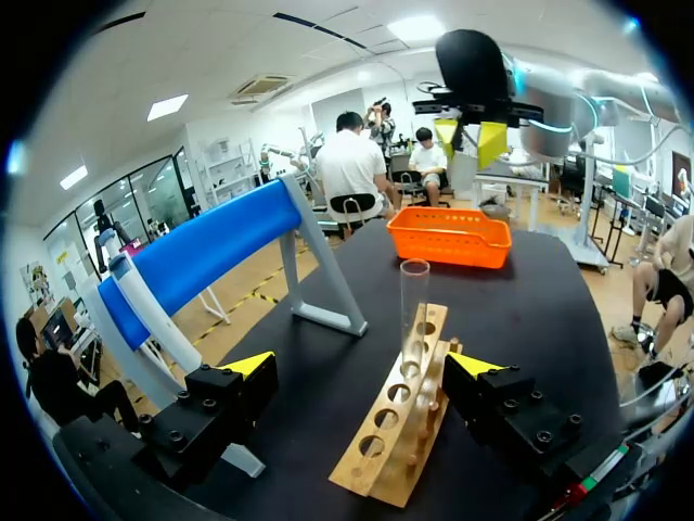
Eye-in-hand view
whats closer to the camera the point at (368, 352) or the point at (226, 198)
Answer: The point at (368, 352).
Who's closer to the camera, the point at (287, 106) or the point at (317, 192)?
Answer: The point at (317, 192).
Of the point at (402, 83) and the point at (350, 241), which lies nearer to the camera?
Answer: The point at (350, 241).
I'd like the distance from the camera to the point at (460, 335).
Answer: Approximately 0.34 m.
